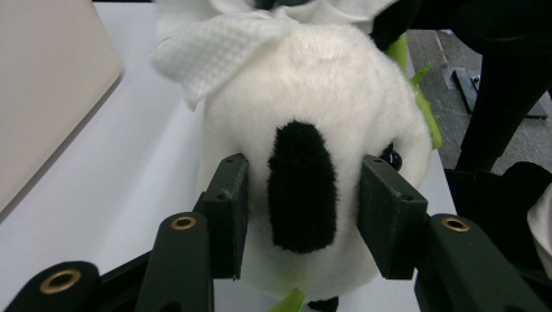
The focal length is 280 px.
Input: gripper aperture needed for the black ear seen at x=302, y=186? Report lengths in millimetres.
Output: 21mm
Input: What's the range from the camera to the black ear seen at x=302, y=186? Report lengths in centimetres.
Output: 9.1cm
